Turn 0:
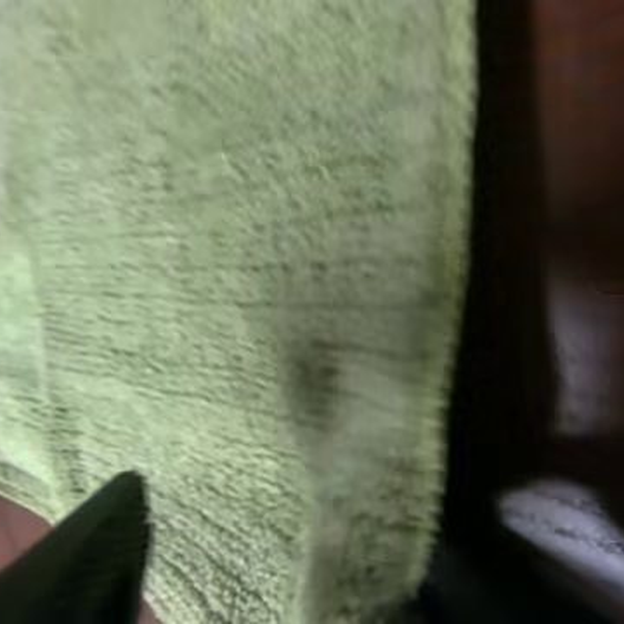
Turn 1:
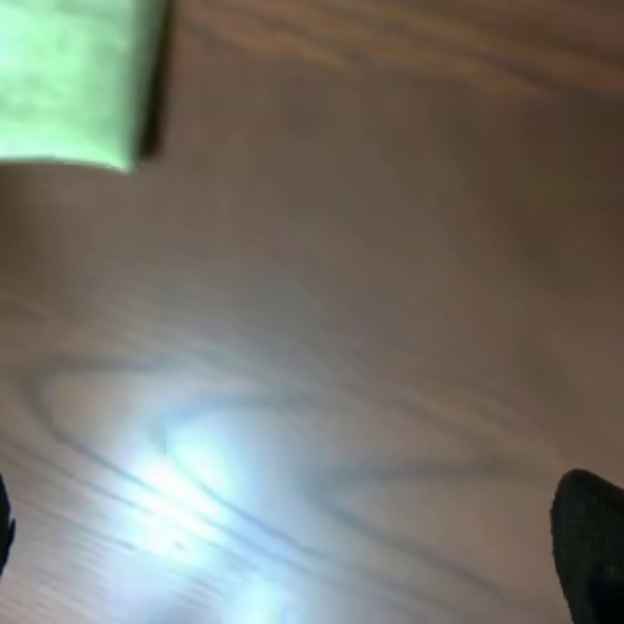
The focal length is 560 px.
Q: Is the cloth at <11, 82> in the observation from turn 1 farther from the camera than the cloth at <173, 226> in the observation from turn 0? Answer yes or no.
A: Yes.
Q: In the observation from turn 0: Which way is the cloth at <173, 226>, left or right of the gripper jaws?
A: Left.
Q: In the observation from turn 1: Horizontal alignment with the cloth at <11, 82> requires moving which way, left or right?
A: Left.
